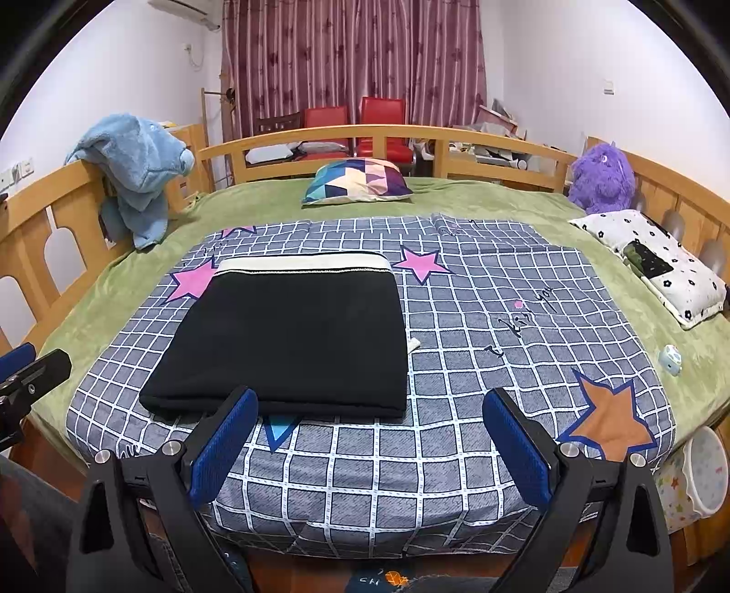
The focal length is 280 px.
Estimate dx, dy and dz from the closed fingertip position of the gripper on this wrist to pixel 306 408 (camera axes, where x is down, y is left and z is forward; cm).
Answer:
(6.6, 6.8, 15.1)

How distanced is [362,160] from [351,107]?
1.496 meters

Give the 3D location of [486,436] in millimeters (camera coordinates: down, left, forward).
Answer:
(133, -123, 259)

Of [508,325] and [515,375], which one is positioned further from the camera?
[508,325]

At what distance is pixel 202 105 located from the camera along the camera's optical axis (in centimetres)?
153.2

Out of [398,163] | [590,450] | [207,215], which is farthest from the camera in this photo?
[398,163]

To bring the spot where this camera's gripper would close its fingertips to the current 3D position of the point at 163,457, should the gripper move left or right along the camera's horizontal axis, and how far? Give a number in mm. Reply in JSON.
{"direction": "left", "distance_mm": 62}

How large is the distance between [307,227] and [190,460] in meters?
0.703

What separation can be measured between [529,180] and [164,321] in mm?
1542

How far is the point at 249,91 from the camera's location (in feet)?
5.902

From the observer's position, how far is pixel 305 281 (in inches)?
16.17

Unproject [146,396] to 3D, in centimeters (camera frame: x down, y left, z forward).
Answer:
(10.6, 27.8, 25.7)

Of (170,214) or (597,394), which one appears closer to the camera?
(597,394)

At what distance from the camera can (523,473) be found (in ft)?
0.229

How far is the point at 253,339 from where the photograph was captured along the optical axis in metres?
0.331

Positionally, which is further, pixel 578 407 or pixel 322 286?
pixel 322 286

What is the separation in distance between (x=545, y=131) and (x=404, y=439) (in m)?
2.205

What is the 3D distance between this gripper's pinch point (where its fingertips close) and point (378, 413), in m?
0.172

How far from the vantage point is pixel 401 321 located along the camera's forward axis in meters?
0.358

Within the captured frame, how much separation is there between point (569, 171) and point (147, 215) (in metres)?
1.882

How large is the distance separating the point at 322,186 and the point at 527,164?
1885mm

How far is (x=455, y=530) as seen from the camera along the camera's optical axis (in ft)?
0.671

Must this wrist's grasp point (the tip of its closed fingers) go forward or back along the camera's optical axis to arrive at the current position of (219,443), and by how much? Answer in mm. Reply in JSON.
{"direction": "back", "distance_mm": 55}

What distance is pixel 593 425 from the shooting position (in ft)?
0.803

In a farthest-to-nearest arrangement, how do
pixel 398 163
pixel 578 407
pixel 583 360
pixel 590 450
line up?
pixel 398 163 → pixel 583 360 → pixel 578 407 → pixel 590 450

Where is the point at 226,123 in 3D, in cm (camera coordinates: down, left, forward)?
(-180.1, 137.8, 200.7)

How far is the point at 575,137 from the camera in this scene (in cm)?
112.4
